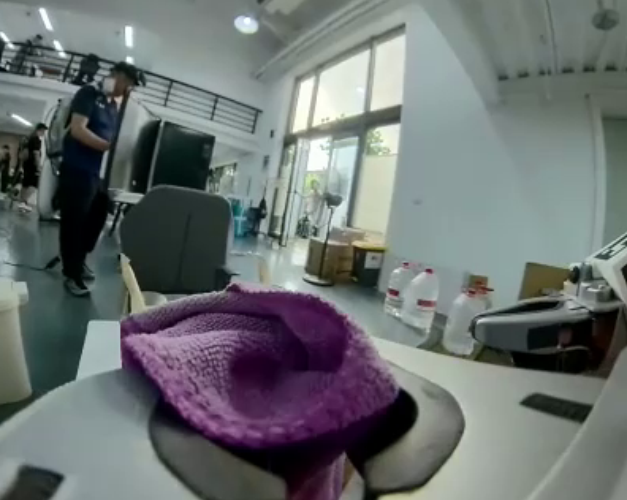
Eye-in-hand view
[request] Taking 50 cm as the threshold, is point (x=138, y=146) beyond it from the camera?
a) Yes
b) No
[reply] a)
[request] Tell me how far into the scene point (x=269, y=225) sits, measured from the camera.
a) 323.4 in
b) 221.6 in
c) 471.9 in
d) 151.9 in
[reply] b)
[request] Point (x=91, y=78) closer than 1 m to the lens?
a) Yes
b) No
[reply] b)
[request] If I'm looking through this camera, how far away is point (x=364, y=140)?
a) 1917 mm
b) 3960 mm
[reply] b)
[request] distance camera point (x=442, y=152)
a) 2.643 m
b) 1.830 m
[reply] a)
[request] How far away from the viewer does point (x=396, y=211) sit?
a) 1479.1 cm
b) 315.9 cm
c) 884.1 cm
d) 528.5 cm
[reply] b)
